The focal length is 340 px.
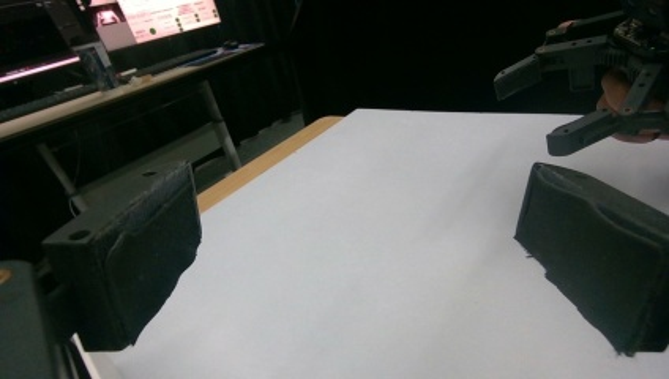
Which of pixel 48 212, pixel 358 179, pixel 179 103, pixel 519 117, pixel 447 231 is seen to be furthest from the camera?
pixel 179 103

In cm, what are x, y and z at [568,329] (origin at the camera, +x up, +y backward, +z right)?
(-9.7, -23.7, 16.4)

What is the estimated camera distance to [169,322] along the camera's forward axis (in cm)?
31.9

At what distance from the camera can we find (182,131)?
2.099 meters

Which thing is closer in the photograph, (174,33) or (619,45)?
(619,45)

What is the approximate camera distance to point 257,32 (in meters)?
2.369

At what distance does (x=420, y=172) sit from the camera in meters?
0.458

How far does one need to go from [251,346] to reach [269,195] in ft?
0.799

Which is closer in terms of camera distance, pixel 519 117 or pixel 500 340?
pixel 500 340

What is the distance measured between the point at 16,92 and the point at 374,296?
1.639 metres

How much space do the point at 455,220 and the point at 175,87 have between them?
1077 mm

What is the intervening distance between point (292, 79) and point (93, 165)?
153.7 cm

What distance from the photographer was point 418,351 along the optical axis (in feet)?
0.809

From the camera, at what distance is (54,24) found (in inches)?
50.78

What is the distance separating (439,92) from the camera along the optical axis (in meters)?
1.264

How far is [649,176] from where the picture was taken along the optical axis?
35.7 cm

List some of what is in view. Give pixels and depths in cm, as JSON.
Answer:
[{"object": "side desk", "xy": [103, 98], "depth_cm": 108.9}]

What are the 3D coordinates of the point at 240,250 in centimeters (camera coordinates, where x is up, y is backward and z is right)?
(-6.9, -39.3, -10.7)
